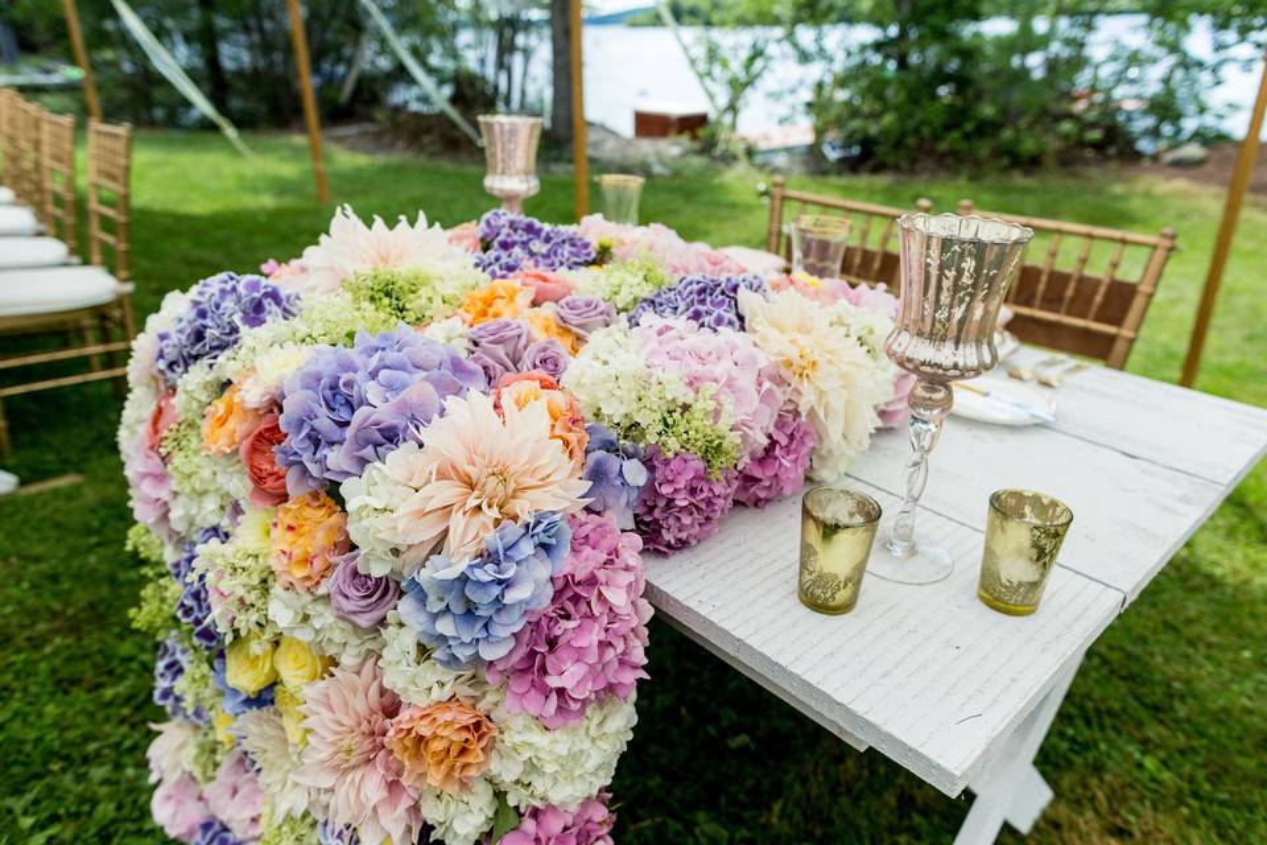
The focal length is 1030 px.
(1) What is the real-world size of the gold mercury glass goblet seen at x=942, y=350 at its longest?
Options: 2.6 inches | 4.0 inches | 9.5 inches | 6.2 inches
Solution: 9.5 inches
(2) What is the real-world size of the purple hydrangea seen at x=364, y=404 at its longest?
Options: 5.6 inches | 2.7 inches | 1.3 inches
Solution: 5.6 inches
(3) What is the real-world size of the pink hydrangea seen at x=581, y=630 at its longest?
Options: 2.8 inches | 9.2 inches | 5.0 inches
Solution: 5.0 inches
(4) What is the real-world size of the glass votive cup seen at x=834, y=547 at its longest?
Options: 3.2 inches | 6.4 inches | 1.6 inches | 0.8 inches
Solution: 3.2 inches
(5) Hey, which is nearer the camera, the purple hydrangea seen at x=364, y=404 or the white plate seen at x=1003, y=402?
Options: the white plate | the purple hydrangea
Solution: the purple hydrangea
